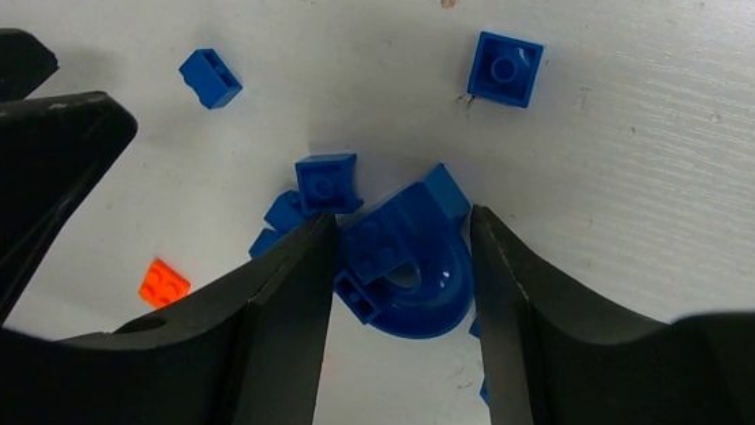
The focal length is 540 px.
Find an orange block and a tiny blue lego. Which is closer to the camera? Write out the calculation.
Orange block: pixel (164, 286), depth ≈ 19.0 cm
Tiny blue lego: pixel (506, 66), depth ≈ 13.3 cm
Depths: 13.3 < 19.0
Answer: tiny blue lego
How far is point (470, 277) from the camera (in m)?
0.14
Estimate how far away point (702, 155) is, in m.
0.13
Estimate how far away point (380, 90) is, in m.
0.15
